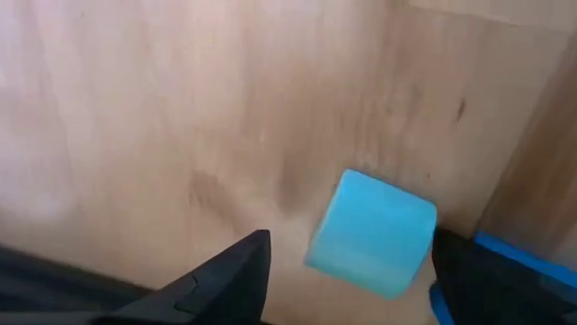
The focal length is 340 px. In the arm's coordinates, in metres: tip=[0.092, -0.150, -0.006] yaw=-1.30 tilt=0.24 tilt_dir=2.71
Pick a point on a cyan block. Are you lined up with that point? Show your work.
Cyan block: at (371, 233)
Spot straight below the gripper: (351, 250)
Error right in the image ~ 0.006 m
Error up in the image ~ 0.015 m
Image right, in the arm's axes = (cos(yaw), sin(yaw)) = (cos(-1.30), sin(-1.30)) = (0.267, -0.964)
Image up, in the arm's axes = (-sin(yaw), cos(yaw)) = (0.964, 0.267)
Move = error right * image right + error up * image up = 0.006 * (0.267, -0.964) + 0.015 * (0.964, 0.267) = (0.016, -0.002) m
New position = tip + move = (0.092, -0.150) + (0.016, -0.002) = (0.108, -0.152) m
Length of the move = sqrt(0.016**2 + (-0.002)**2) = 0.016 m
Lined up (within 0.02 m)? 0.016 < 0.02, so yes
